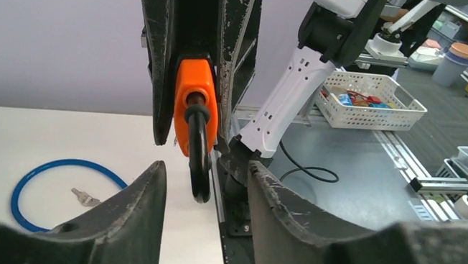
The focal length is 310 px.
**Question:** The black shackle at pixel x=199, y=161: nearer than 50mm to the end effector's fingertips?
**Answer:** yes

